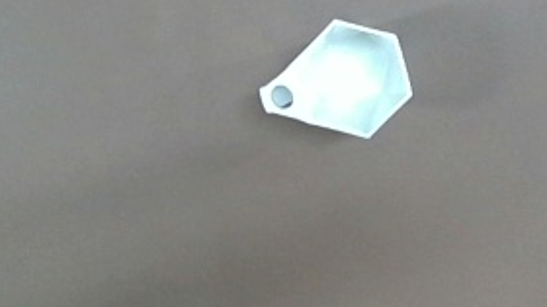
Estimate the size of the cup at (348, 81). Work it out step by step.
True size ≈ 9.6 cm
Edge pixels: (305, 122), (395, 38)
Apparent size = √((395 - 305)² + (122 - 38)²) = 123 px
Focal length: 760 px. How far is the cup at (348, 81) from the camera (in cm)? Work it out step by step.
Depth = focal length × true size / apparent size = 760 × 9.6 / 123 = 59.3 cm
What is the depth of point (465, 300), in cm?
67.1
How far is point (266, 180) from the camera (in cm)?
65.5
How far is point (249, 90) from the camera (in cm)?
64.2
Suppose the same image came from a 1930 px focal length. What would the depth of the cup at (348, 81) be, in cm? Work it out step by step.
Depth = focal length × true size / apparent size = 1930 × 9.6 / 123 = 150.6 cm
